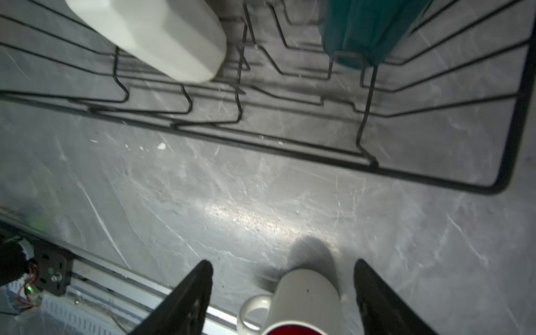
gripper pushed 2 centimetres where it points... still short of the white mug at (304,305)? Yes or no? yes
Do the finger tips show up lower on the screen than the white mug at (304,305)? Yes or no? no
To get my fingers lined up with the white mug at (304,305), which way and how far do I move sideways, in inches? right: 0.9 inches
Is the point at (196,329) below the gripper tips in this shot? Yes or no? yes
